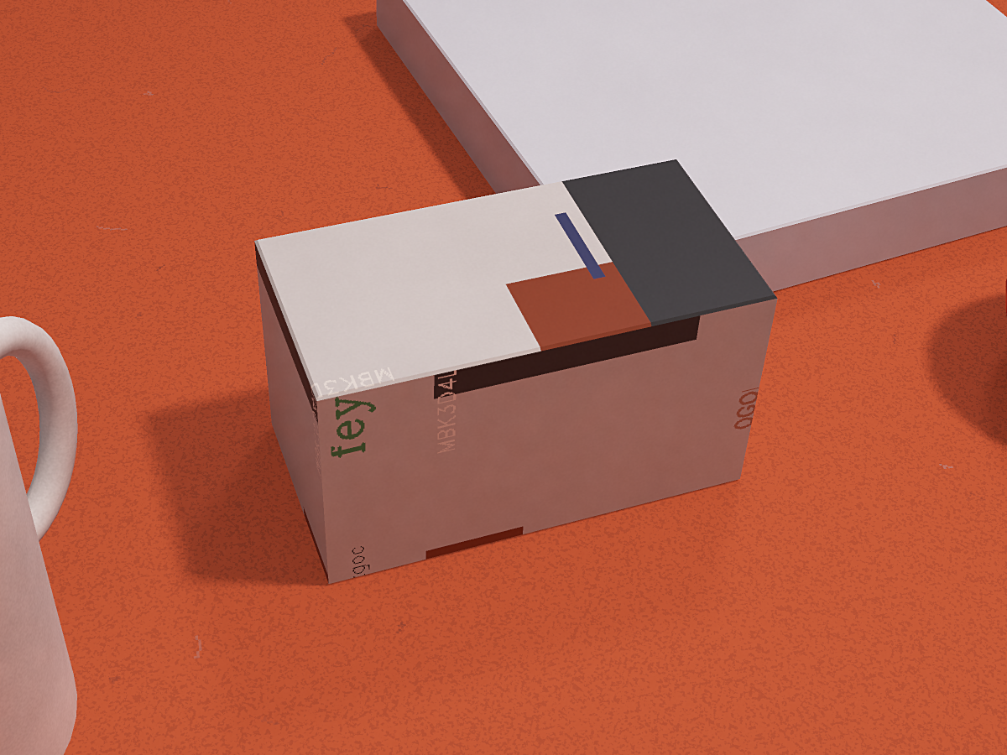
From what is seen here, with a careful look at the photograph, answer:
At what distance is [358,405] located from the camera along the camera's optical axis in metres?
0.411

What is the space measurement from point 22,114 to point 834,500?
34.9 cm

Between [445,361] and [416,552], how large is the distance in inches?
2.84

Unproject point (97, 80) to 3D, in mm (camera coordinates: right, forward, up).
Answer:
(-164, 638, 120)

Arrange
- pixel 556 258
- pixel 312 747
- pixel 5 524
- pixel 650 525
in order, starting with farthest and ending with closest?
1. pixel 650 525
2. pixel 556 258
3. pixel 312 747
4. pixel 5 524

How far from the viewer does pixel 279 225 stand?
1.886 ft

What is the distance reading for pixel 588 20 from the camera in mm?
625

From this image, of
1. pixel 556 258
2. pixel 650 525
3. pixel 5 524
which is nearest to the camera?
pixel 5 524

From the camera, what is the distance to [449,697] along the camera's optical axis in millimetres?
431

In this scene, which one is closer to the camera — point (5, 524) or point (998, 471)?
point (5, 524)

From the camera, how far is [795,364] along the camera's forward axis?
1.743ft

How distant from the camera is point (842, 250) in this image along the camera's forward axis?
0.558 metres

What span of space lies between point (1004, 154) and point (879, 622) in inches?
8.03

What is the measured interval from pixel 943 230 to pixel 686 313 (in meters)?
0.183

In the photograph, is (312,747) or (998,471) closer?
(312,747)

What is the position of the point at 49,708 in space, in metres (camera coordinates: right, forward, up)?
(-0.115, 0.398, -0.084)

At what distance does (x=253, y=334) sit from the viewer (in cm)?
53.2

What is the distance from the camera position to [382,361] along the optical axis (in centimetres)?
41.4

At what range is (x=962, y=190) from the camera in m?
0.564

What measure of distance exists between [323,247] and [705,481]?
5.45 inches

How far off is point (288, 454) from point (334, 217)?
12.9cm

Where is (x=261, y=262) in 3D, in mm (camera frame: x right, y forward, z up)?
(-68, 446, 32)
